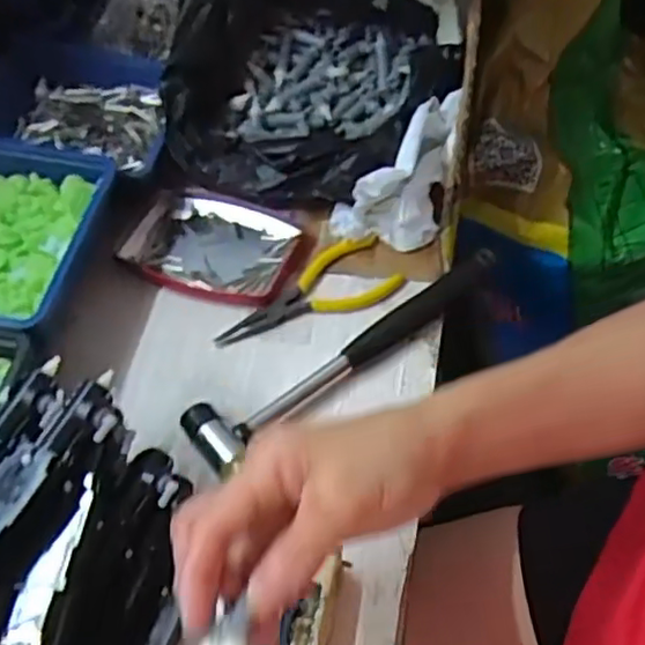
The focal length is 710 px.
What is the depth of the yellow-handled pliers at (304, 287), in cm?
47.7
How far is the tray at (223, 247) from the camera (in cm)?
50.1
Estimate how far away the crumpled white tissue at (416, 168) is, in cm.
49.3
